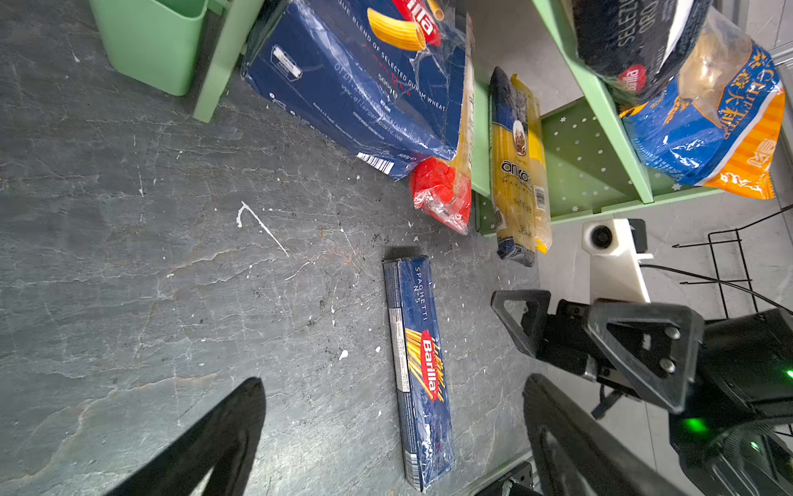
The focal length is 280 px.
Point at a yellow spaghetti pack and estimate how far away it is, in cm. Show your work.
Position in the image: (510, 160)
Endpoints: (502, 70), (519, 262)
Apparent span = √((519 - 502)² + (262 - 70)²) = 193 px
True span ≈ 26.9 cm
Distance = focal length × true span / apparent span = 280 × 26.9 / 193 = 39.0 cm
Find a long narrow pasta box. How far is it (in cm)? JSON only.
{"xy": [422, 393], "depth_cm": 35.7}
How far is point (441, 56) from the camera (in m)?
0.224
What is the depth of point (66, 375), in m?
0.189
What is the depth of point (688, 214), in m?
0.622
